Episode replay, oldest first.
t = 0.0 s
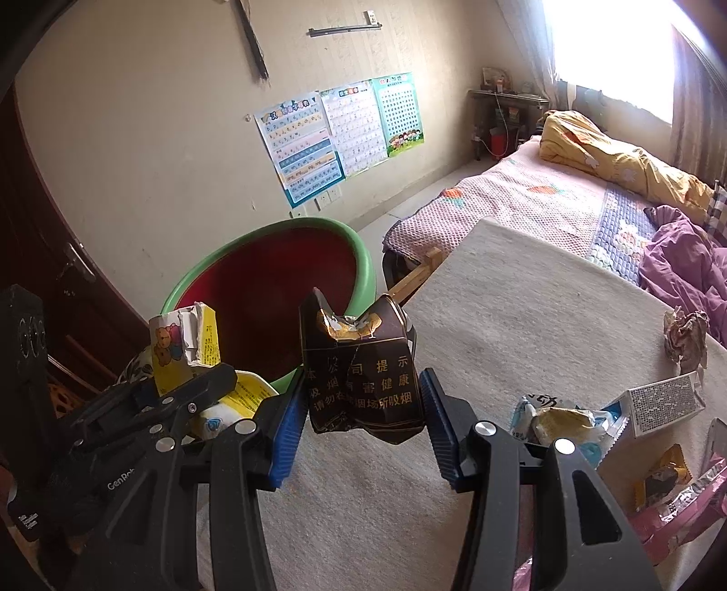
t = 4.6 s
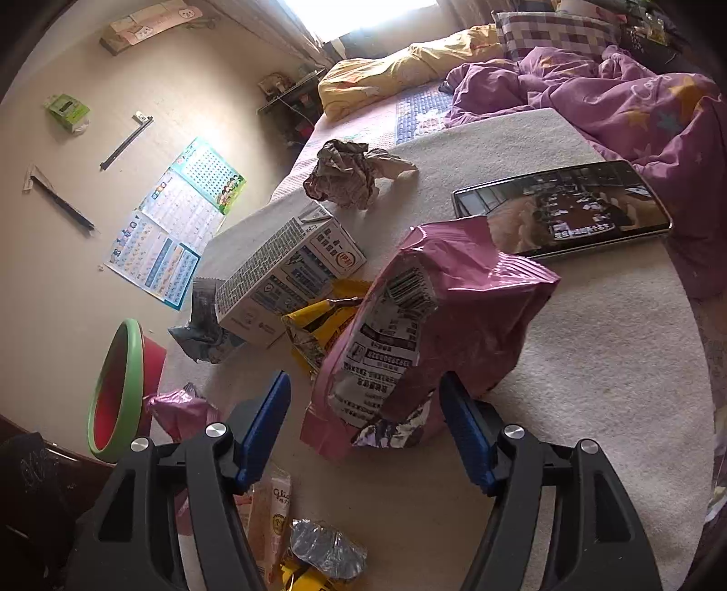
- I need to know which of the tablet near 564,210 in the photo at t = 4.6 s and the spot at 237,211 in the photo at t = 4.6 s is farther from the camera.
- The spot at 237,211 in the photo at t = 4.6 s.
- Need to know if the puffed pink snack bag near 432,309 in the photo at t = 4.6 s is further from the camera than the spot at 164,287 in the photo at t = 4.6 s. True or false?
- False.
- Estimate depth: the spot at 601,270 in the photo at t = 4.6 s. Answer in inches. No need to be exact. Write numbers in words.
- Five inches.
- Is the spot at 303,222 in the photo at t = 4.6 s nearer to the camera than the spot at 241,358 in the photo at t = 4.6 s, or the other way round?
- The spot at 303,222 in the photo at t = 4.6 s.
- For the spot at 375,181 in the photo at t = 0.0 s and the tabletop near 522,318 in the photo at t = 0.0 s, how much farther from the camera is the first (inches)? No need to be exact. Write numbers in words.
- Fifty-nine inches.
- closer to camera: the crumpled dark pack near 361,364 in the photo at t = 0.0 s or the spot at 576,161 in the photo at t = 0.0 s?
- The crumpled dark pack near 361,364 in the photo at t = 0.0 s.
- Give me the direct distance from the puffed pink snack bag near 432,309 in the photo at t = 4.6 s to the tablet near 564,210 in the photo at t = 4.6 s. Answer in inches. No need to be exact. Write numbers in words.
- Five inches.
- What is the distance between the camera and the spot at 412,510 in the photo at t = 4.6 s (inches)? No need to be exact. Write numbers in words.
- Five inches.
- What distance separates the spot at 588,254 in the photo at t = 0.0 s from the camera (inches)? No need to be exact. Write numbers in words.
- Twenty-seven inches.
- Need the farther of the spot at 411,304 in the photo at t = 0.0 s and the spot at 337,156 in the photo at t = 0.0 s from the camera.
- The spot at 337,156 in the photo at t = 0.0 s.
